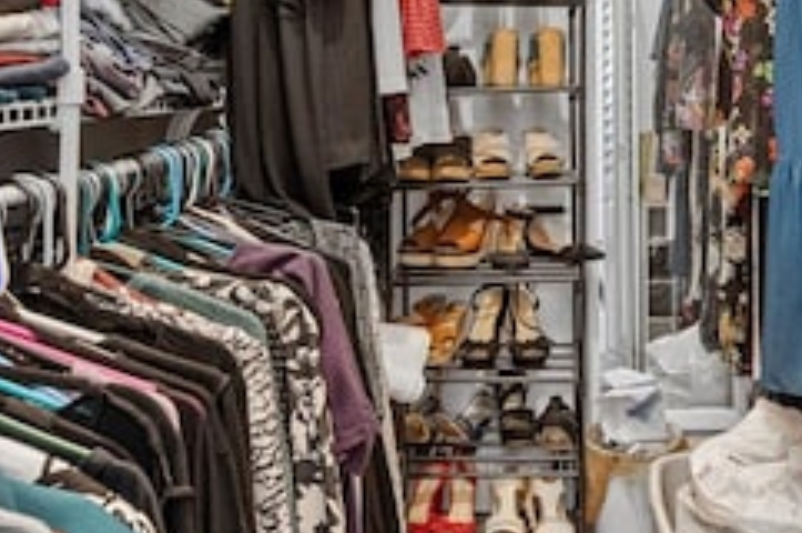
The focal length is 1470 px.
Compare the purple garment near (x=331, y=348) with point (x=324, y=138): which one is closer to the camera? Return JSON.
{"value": "purple garment near (x=331, y=348)"}
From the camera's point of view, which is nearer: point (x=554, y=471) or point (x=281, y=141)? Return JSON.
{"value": "point (x=281, y=141)"}
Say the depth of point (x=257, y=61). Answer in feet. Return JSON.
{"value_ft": 7.5}
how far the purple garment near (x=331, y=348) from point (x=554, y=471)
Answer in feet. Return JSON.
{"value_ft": 6.2}
